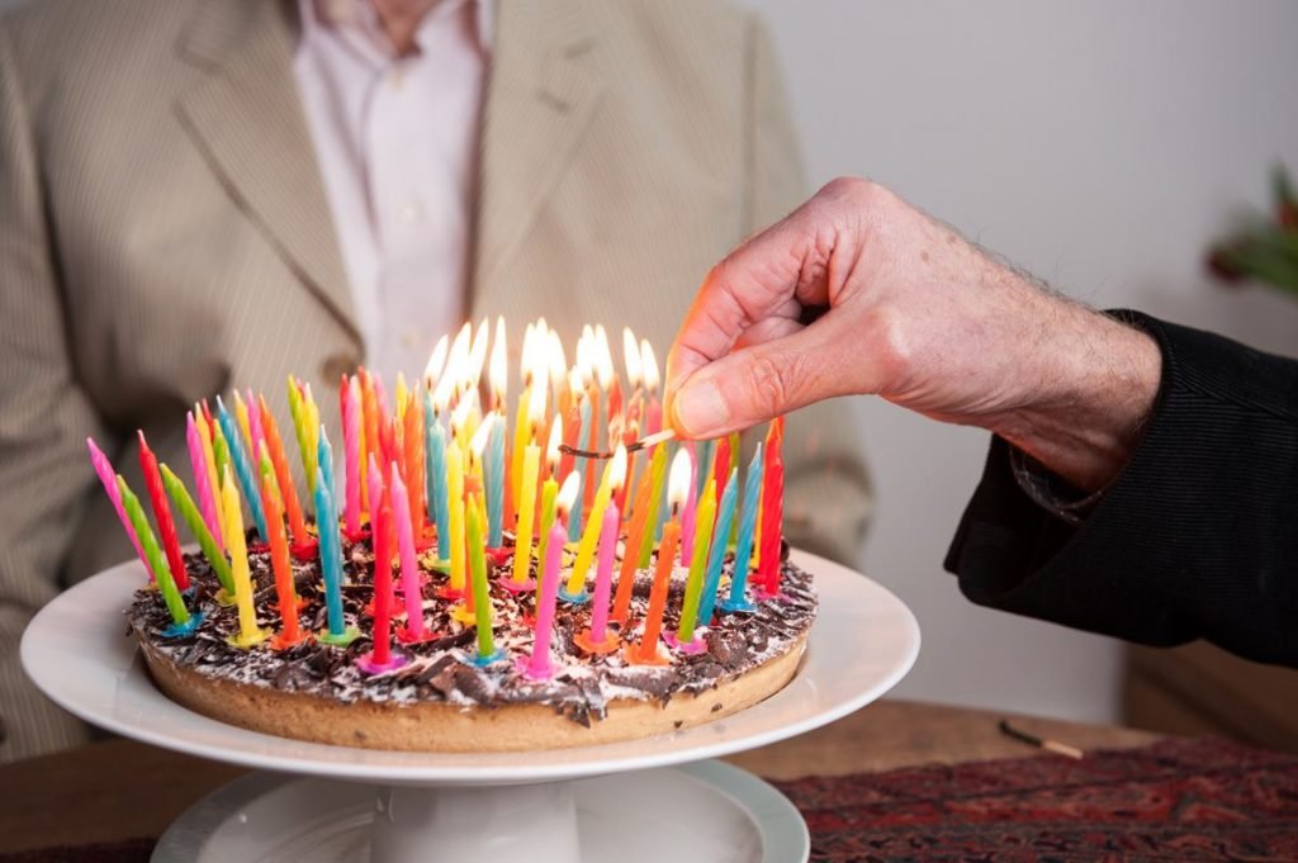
What's the end-to-end length of the pink candle near (549, 584)? Reply in plain English.
I make the pink candle near (549, 584) about 7.2 centimeters.

Between the white plate near (146, 714) and the lit candle near (663, 564), which object is physically bigger? Reply in plain English.
The white plate, in real size.

Before I do anything, I need to know how wide the yellow candle near (238, 568) is. Reply in plain English.
Just about 0.6 centimeters.

Camera distance of the yellow candle near (238, 568)? Reply in plain English.
Depth: 72.4 centimeters.

Next: overall length of the birthday cake. Reply in plain English.
Around 24.7 centimeters long.

Any idea how wide the lit candle near (663, 564) is? Reply in plain English.
Approximately 0.6 centimeters.

Looking at the picture, what's the actual width of the pink candle near (549, 584)? Reply in plain English.
I'd say 0.6 centimeters.

Give the true size of the yellow candle near (238, 568) along its longest axis. Reply in plain English.
Approximately 6.6 centimeters.

